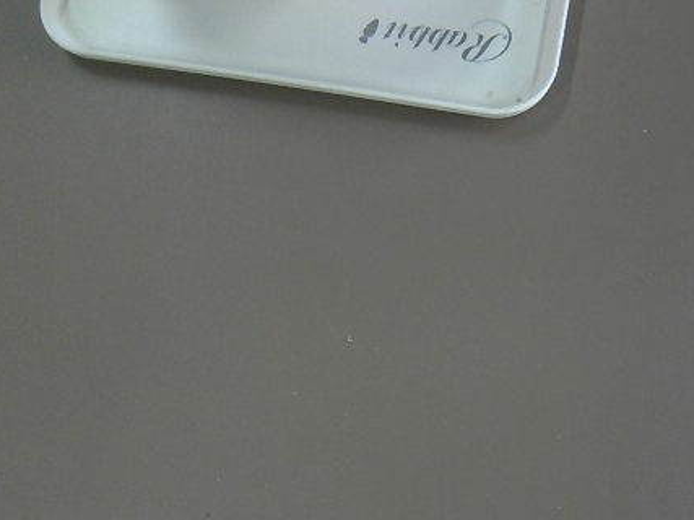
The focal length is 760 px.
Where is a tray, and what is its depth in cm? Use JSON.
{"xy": [312, 21], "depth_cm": 43.9}
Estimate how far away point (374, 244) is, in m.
0.423
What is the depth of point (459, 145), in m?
0.429
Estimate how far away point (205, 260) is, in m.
0.426
